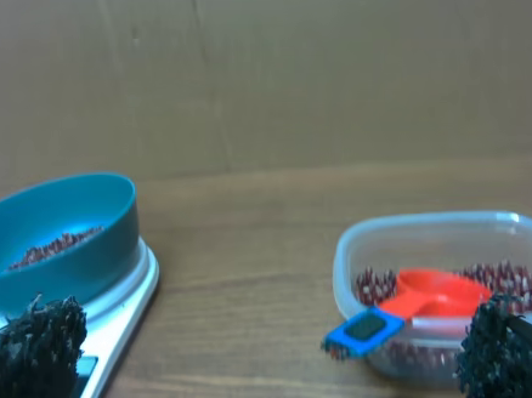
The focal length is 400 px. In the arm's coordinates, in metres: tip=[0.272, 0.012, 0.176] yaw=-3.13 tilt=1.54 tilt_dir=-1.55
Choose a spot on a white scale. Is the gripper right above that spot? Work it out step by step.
White scale: at (114, 311)
Going straight down, the gripper lands: below the picture
Gap right in the picture ≈ -0.169 m
Gap up in the picture ≈ 0.186 m
Picture right, in the arm's axes = (cos(yaw), sin(yaw)) = (cos(-3.13), sin(-3.13)) = (-1.000, -0.012)
Picture up, in the arm's axes = (-sin(yaw), cos(yaw)) = (0.012, -1.000)
Move = gap right × picture right + gap up × picture up = -0.169 × (-1.000, -0.012) + 0.186 × (0.012, -1.000) = (0.171, -0.184) m
Goal = tip + move = (0.272, 0.012) + (0.171, -0.184) = (0.443, -0.172) m
Length of the move = √(0.171² + (-0.184)²) = 0.251 m
Lined up (within 0.02 m)? 0.251 ≥ 0.02, so no
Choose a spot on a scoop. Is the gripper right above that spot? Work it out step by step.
Scoop: at (422, 301)
Going straight down, the gripper lands: below the picture
Gap right in the picture ≈ 0.073 m
Gap up in the picture ≈ 0.117 m
Picture right, in the arm's axes = (cos(yaw), sin(yaw)) = (cos(-3.13), sin(-3.13)) = (-1.000, -0.012)
Picture up, in the arm's axes = (-sin(yaw), cos(yaw)) = (0.012, -1.000)
Move = gap right × picture right + gap up × picture up = 0.073 × (-1.000, -0.012) + 0.117 × (0.012, -1.000) = (-0.072, -0.118) m
Goal = tip + move = (0.272, 0.012) + (-0.072, -0.118) = (0.200, -0.106) m
Length of the move = √((-0.072)² + (-0.118)²) = 0.138 m
Lined up (within 0.02 m)? 0.138 ≥ 0.02, so no
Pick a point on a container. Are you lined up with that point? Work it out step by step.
Container: at (448, 240)
Going straight down, the gripper lands: below the picture
Gap right in the picture ≈ 0.120 m
Gap up in the picture ≈ 0.198 m
Picture right, in the arm's axes = (cos(yaw), sin(yaw)) = (cos(-3.13), sin(-3.13)) = (-1.000, -0.012)
Picture up, in the arm's axes = (-sin(yaw), cos(yaw)) = (0.012, -1.000)
Move = gap right × picture right + gap up × picture up = 0.120 × (-1.000, -0.012) + 0.198 × (0.012, -1.000) = (-0.118, -0.199) m
Goal = tip + move = (0.272, 0.012) + (-0.118, -0.199) = (0.154, -0.187) m
Length of the move = √((-0.118)² + (-0.199)²) = 0.231 m
Lined up (within 0.02 m)? 0.231 ≥ 0.02, so no
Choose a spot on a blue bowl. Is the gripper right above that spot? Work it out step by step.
Blue bowl: at (71, 204)
Going straight down, the gripper lands: below the picture
Gap right in the picture ≈ -0.247 m
Gap up in the picture ≈ 0.299 m
Picture right, in the arm's axes = (cos(yaw), sin(yaw)) = (cos(-3.13), sin(-3.13)) = (-1.000, -0.012)
Picture up, in the arm's axes = (-sin(yaw), cos(yaw)) = (0.012, -1.000)
Move = gap right × picture right + gap up × picture up = -0.247 × (-1.000, -0.012) + 0.299 × (0.012, -1.000) = (0.251, -0.296) m
Goal = tip + move = (0.272, 0.012) + (0.251, -0.296) = (0.523, -0.284) m
Length of the move = √(0.251² + (-0.296)²) = 0.388 m
Lined up (within 0.02 m)? 0.388 ≥ 0.02, so no
